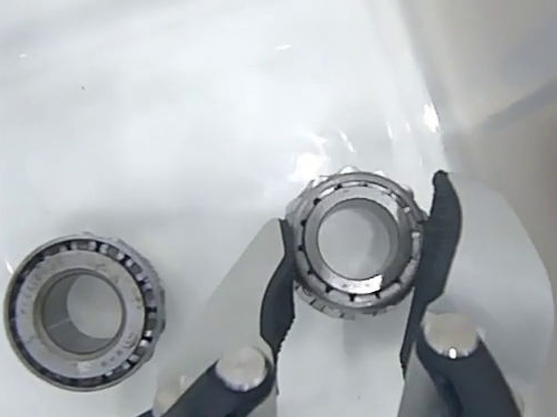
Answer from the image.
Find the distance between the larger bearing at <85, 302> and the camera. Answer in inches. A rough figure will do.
approximately 5 in
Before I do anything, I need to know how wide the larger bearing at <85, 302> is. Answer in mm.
approximately 38 mm
